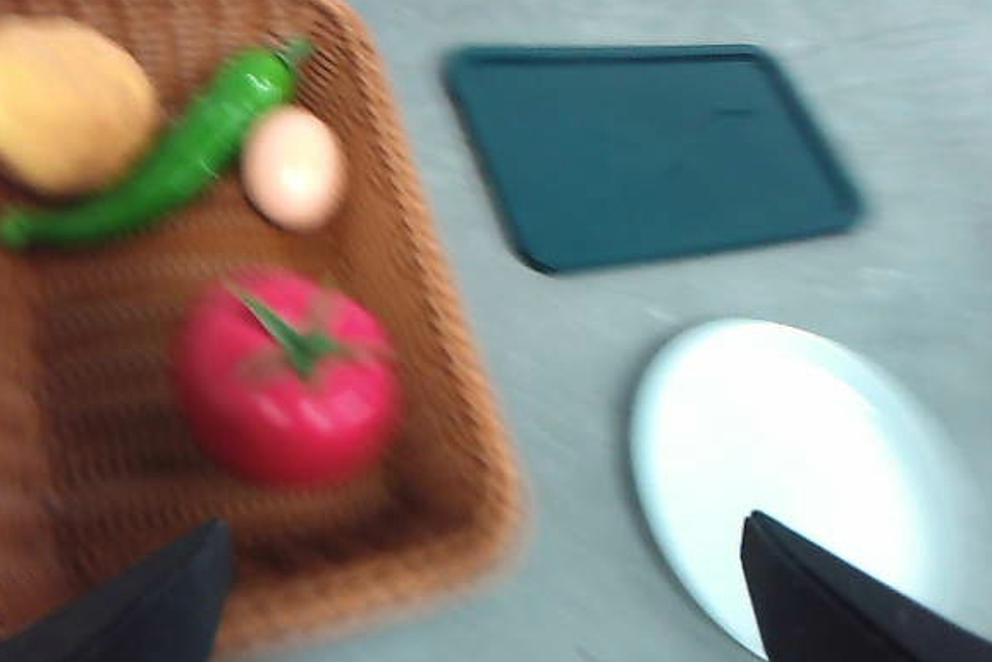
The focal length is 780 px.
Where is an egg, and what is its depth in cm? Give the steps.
Position in the image: (293, 165)
Opposite edges: (256, 208), (331, 133)
Apparent size = √((331 − 256)² + (208 − 133)²) = 106 px
Real size ≈ 5.0 cm
Distance from the camera = focal length × real size ÷ apparent size = 780 × 5.0 ÷ 106 = 36.8 cm
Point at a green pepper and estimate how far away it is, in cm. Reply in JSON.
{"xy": [165, 160], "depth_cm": 35.4}
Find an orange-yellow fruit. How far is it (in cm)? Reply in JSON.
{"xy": [50, 104], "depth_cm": 30.0}
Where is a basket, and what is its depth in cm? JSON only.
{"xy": [425, 282], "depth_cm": 33.2}
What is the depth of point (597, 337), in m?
0.42
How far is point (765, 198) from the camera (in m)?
0.51
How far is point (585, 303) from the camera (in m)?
0.43
